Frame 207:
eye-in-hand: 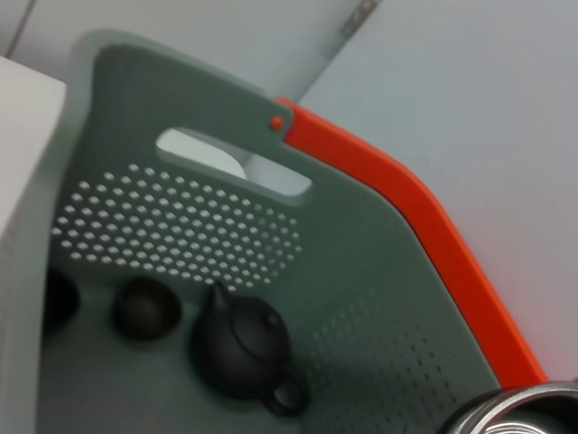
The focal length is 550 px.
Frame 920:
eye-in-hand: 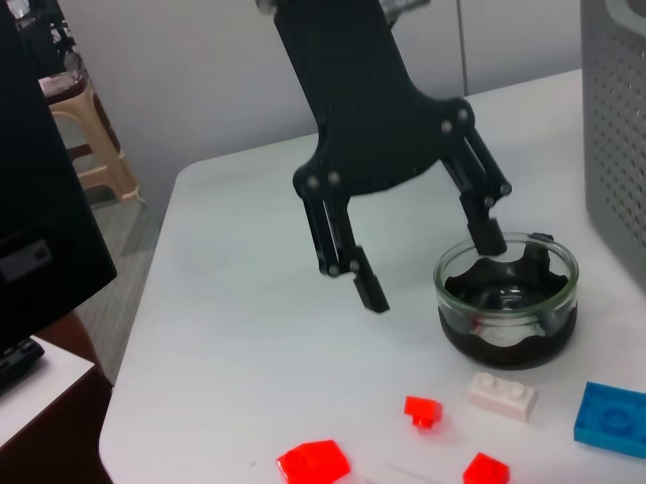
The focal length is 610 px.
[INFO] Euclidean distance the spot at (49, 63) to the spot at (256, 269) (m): 3.19
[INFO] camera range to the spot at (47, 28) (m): 3.34
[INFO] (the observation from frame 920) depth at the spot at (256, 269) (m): 0.47
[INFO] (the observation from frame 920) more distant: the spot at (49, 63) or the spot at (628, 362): spot at (49, 63)
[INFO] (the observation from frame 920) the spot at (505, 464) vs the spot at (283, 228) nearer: spot at (505, 464)
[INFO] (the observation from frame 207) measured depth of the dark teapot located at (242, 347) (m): 0.37
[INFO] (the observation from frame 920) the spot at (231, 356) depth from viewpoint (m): 0.40
